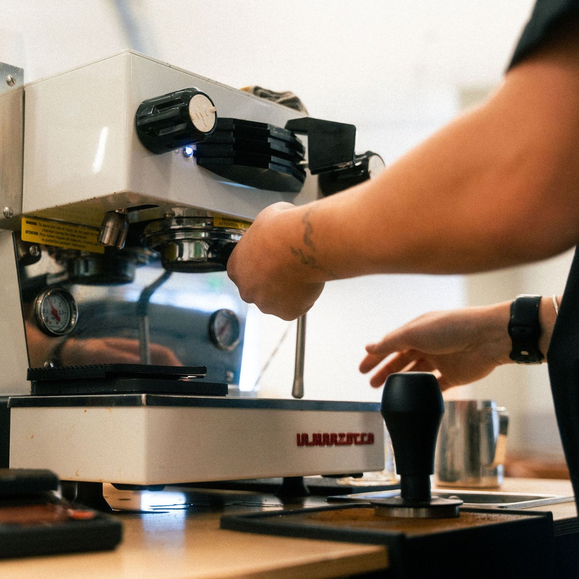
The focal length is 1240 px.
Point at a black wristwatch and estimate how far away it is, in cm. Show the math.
Pixel: (525, 330)
Endpoints: (525, 295), (526, 363)
Apparent size = sqrt((526 - 525)**2 + (363 - 295)**2) = 68 px
Physical size ~ 6.1 cm
Distance = focal length * physical size / apparent size = 1240 * 6.1 / 68 = 111.2 cm
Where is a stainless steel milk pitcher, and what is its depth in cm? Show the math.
Pixel: (472, 444)
Endpoints: (464, 486), (479, 400)
Apparent size = sqrt((479 - 464)**2 + (486 - 400)**2) = 87 px
Physical size ~ 8.8 cm
Distance = focal length * physical size / apparent size = 1240 * 8.8 / 87 = 125.4 cm
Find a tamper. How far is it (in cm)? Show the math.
Pixel: (414, 446)
Endpoints: (410, 371), (417, 517)
Apparent size = sqrt((417 - 410)**2 + (517 - 371)**2) = 146 px
Physical size ~ 10.4 cm
Distance = focal length * physical size / apparent size = 1240 * 10.4 / 146 = 88.3 cm
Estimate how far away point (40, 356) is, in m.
1.024
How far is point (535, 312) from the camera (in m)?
1.109
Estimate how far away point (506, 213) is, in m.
0.748
